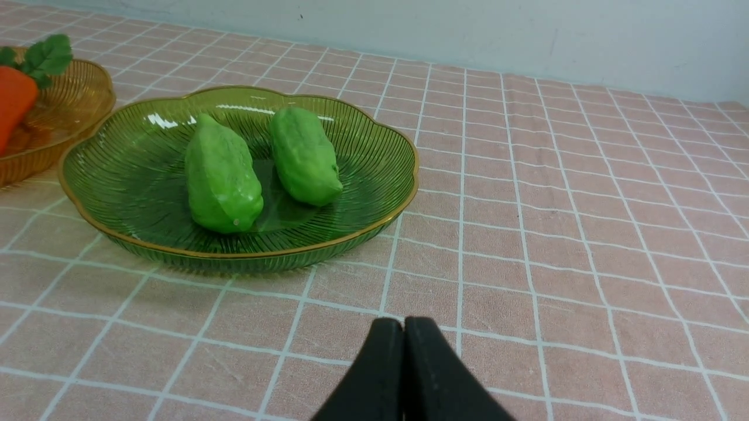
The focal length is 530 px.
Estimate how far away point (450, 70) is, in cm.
71.3
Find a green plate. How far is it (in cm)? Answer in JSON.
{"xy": [116, 175], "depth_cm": 39.7}
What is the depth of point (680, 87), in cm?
71.6
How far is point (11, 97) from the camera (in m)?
0.440
